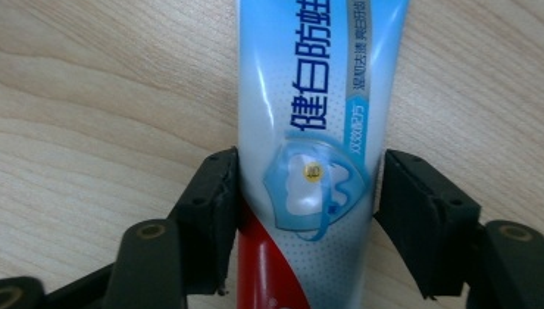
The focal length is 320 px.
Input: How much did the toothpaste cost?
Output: I can't tell from the photo.
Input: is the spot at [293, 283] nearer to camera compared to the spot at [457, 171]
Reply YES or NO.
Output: YES.
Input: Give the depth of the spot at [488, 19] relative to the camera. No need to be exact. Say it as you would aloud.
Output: Ten centimetres.
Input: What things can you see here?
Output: I can see a toothpaste tube, a black gripper and a light wooden surface.
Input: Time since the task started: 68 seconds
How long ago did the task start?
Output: 68 seconds ago.
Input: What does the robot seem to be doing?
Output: It seems to be grasping a tube of toothpaste, either to pick it up or put it down.
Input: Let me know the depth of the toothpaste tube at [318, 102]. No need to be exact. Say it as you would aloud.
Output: Eight centimetres.
